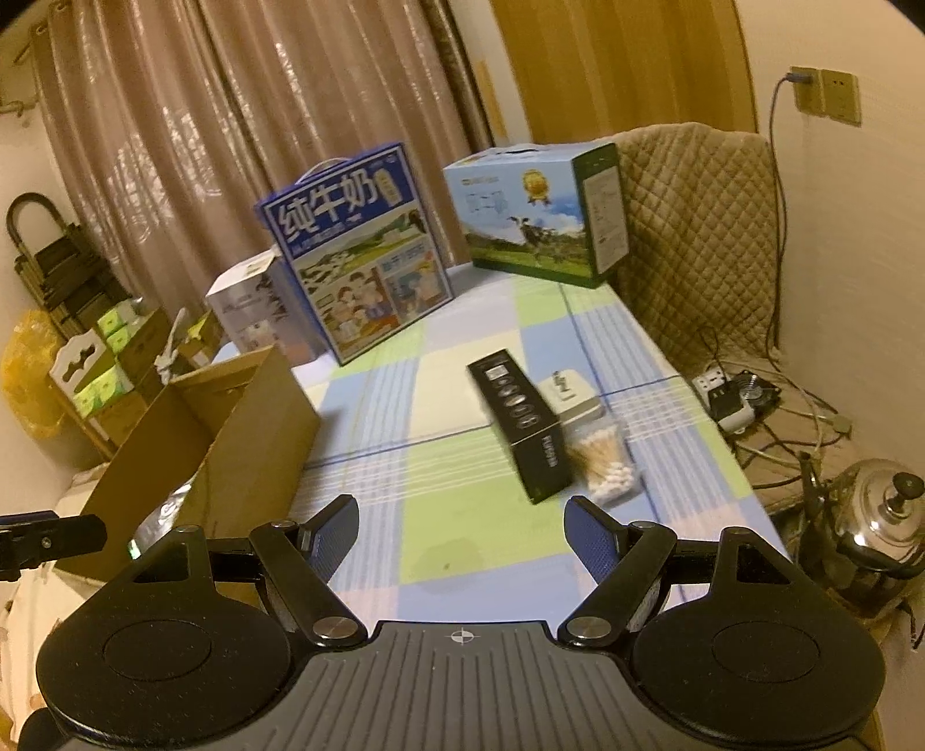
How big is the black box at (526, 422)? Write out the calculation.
Physical span ≈ 14.7 cm
Endpoints: (493, 353), (559, 492)
Span in the image = √((559 − 493)² + (492 − 353)²) = 154 px
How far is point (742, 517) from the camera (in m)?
0.290
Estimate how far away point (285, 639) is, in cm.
5.2
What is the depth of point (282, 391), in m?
0.485
